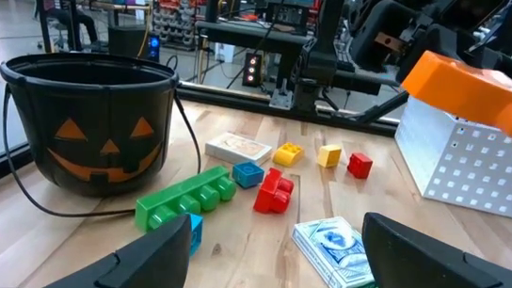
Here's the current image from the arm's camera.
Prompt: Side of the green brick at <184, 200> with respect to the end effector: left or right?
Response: left

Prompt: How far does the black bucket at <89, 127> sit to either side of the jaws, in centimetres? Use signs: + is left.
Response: 17.7

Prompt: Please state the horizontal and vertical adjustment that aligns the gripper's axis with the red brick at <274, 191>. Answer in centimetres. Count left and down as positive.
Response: -1.6, 9.4

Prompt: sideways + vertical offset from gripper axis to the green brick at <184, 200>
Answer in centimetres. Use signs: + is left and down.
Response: 8.5, 8.7

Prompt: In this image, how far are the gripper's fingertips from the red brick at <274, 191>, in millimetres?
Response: 264

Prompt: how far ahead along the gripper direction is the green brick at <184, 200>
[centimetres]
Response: 20.6

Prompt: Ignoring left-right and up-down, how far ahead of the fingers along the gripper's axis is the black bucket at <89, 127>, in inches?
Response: 8.3

